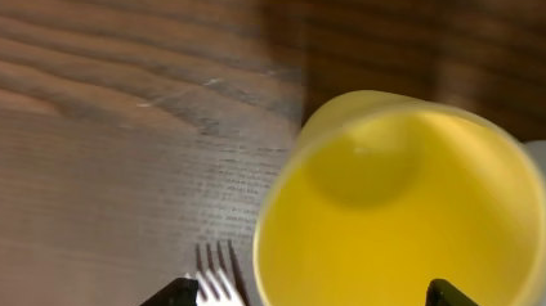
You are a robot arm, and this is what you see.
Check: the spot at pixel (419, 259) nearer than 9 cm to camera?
no
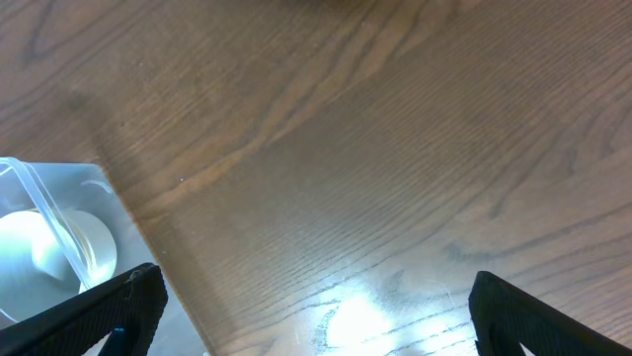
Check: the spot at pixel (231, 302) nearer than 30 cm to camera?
no
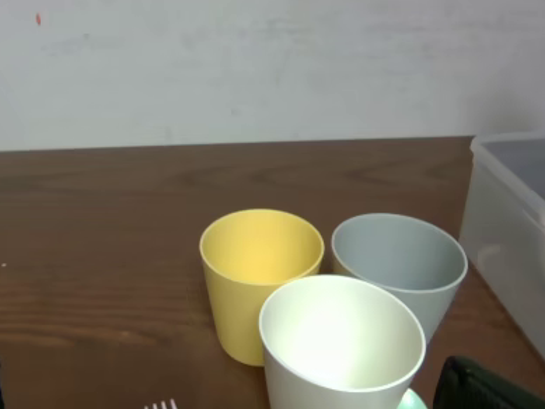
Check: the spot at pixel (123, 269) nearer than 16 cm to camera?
no
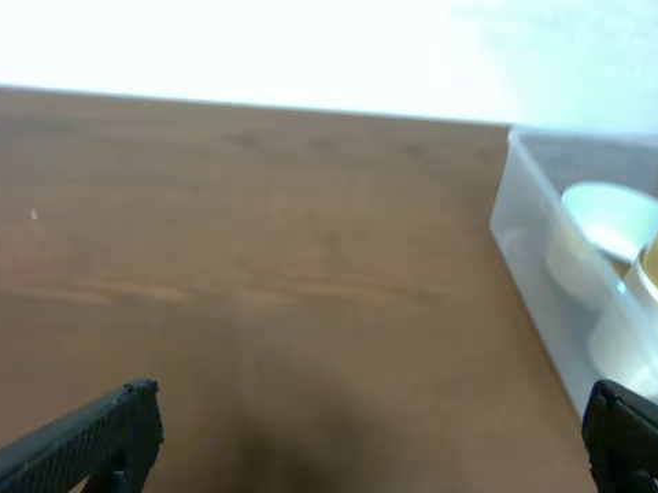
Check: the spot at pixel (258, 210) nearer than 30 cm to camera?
no
